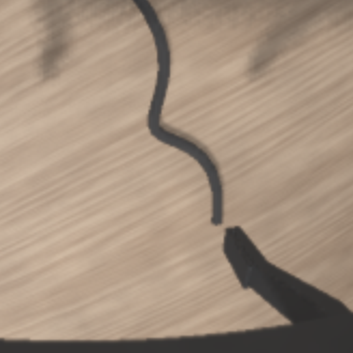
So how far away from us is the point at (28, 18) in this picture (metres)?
Approx. 0.212 m

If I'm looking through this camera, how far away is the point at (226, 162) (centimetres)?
Approx. 26.5 cm

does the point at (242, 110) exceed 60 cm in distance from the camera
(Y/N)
N

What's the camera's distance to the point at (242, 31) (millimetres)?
Approx. 240 mm

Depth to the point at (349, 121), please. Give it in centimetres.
Approx. 27.6 cm

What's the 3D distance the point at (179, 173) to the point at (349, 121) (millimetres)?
Approx. 112 mm

